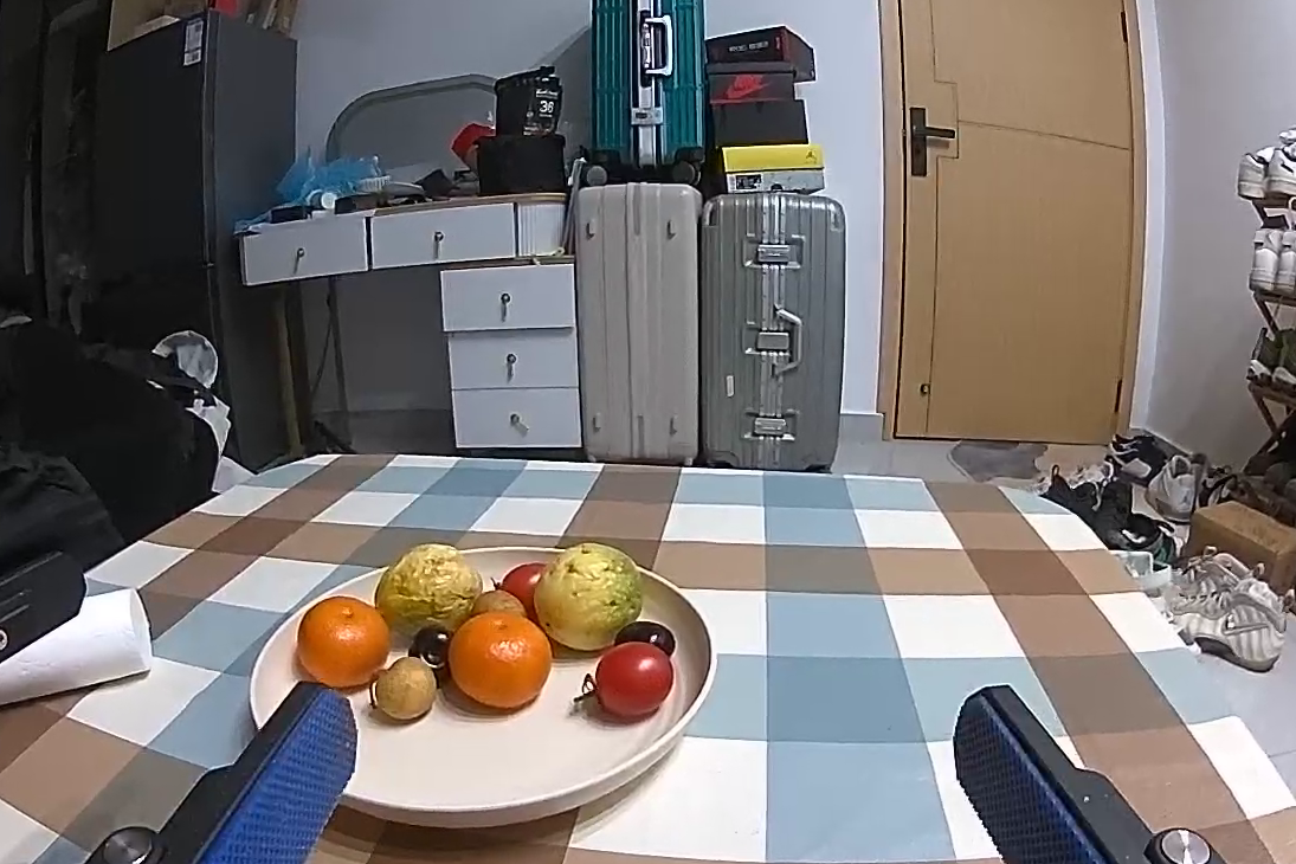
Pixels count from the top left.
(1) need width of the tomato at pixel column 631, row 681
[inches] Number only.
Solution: 1.4
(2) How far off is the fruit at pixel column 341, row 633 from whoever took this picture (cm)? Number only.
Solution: 30.5
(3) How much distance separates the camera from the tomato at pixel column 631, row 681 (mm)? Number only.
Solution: 296
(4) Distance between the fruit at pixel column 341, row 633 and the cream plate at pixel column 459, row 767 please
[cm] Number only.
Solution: 8.7
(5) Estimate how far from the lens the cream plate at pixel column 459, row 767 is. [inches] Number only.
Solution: 10.6
